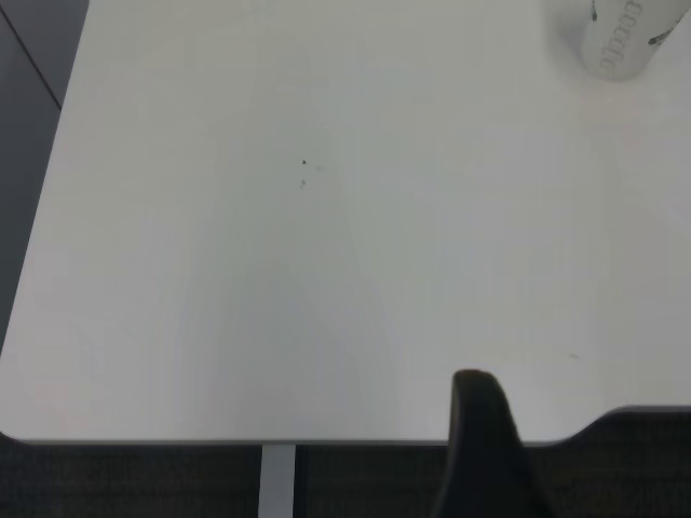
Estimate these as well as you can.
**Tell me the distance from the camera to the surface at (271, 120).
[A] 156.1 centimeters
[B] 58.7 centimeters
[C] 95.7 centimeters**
[B] 58.7 centimeters

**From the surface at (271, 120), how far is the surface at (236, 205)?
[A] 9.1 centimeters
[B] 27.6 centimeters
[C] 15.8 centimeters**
[A] 9.1 centimeters

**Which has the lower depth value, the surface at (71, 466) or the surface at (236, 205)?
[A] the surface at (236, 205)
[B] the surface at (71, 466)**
[A] the surface at (236, 205)

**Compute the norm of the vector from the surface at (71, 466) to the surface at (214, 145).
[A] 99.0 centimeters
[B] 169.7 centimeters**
[A] 99.0 centimeters

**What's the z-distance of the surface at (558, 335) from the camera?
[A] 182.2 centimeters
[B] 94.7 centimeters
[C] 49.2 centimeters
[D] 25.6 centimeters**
[C] 49.2 centimeters

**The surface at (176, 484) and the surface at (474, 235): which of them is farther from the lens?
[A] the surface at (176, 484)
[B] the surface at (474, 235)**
[A] the surface at (176, 484)

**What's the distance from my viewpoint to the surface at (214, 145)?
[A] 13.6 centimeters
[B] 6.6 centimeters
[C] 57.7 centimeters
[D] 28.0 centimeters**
[C] 57.7 centimeters

